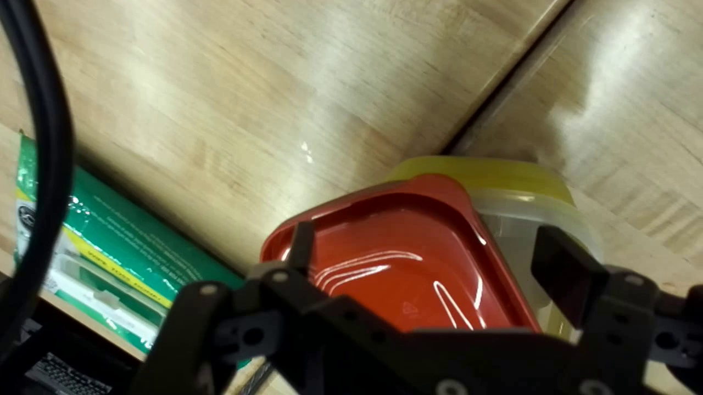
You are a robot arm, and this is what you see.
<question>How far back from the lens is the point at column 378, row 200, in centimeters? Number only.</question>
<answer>16.7</answer>
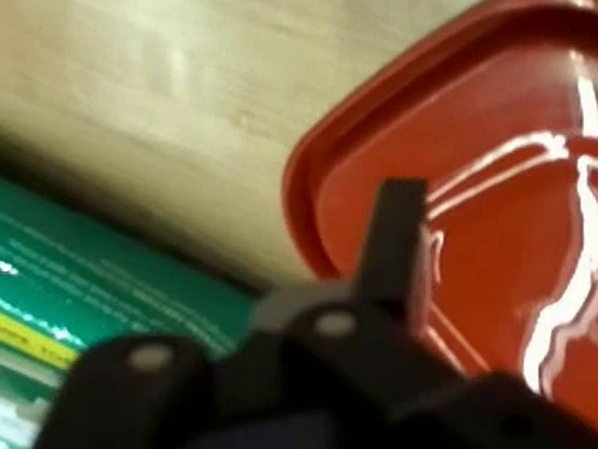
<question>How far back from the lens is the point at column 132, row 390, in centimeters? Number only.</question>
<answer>11.0</answer>
